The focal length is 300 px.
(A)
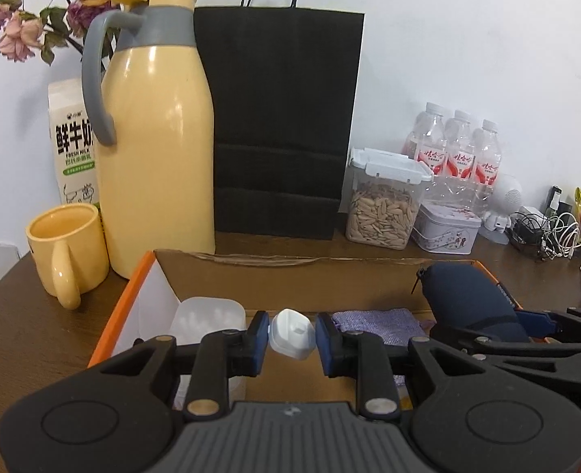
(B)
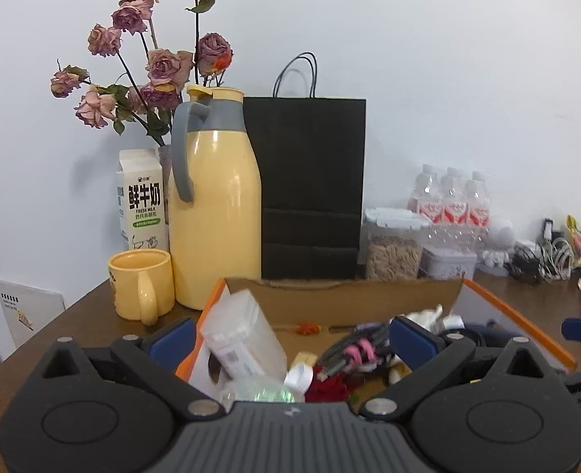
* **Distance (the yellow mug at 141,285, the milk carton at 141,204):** 191mm
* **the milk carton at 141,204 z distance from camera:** 472mm
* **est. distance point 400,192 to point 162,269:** 500mm
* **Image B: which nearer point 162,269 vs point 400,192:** point 162,269
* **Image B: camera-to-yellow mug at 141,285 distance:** 337mm
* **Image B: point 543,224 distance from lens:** 620mm
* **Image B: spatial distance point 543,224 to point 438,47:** 541mm
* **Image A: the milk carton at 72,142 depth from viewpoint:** 319mm
